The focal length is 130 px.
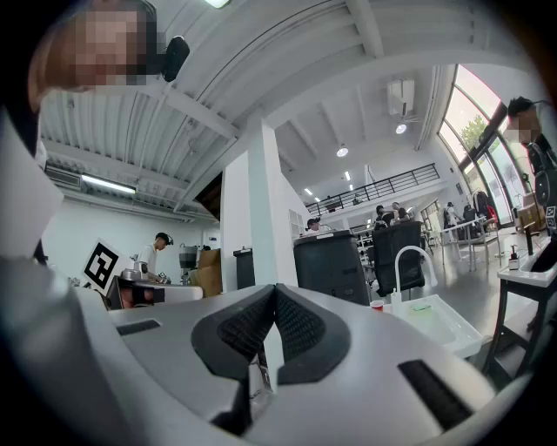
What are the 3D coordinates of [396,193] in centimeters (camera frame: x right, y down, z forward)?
(486.6, -110.9, 427.9)

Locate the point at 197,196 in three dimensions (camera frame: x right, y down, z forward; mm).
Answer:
(-1864, -559, 2716)

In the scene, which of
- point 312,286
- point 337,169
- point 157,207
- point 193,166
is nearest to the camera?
point 312,286

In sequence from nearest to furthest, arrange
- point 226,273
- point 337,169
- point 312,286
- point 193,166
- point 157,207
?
point 312,286 < point 226,273 < point 193,166 < point 157,207 < point 337,169

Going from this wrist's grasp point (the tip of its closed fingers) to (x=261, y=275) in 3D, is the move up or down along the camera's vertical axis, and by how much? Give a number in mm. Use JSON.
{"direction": "down", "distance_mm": 326}

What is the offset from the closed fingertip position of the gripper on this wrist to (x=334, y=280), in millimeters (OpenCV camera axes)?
(438, 408, 802)

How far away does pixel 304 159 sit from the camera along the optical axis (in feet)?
20.475

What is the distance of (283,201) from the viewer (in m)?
1.106

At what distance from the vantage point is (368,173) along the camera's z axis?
5.457 metres

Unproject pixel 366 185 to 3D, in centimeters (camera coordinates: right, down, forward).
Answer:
(417.0, -167.9, 539.7)

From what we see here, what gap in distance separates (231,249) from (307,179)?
6.013 m

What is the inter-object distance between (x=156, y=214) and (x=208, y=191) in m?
1.906

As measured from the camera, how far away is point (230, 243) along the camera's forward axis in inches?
65.46

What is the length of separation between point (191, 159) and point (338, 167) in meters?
6.050

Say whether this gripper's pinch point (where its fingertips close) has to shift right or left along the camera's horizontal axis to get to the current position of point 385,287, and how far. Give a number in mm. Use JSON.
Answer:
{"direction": "right", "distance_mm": 951}

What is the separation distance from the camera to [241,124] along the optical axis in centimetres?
152.4

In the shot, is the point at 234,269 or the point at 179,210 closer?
the point at 234,269

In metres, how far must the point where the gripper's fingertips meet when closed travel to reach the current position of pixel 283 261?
0.800

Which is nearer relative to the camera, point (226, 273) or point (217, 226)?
point (226, 273)

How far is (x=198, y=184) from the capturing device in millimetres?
2232

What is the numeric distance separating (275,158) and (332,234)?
34.43 inches

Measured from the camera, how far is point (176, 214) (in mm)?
3194

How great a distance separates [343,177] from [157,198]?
7355 millimetres

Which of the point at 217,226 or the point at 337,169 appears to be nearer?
the point at 217,226

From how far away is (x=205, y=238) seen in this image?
3886mm

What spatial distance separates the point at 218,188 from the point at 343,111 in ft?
16.875

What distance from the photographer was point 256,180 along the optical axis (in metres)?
1.060
